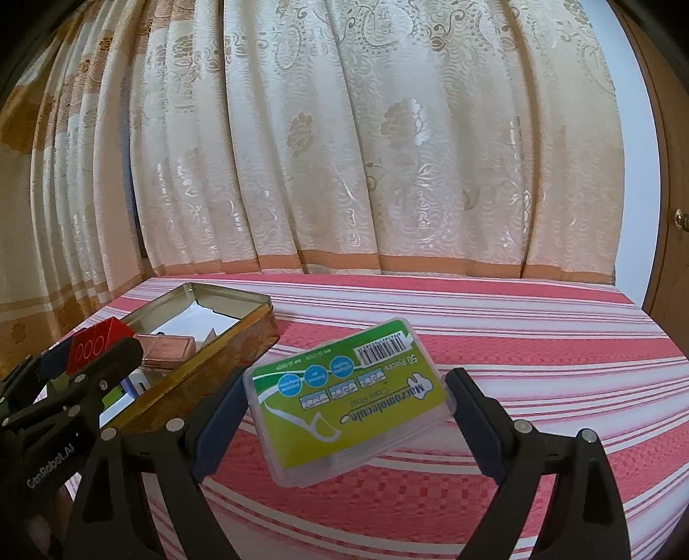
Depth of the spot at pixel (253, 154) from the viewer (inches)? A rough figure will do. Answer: 16
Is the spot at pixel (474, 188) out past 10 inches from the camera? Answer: Yep
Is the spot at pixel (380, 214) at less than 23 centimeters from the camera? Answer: Nope
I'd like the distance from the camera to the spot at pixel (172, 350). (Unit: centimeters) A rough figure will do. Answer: 20
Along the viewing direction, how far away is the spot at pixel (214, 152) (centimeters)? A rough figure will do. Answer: 41
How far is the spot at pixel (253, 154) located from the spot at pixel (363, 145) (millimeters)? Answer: 192
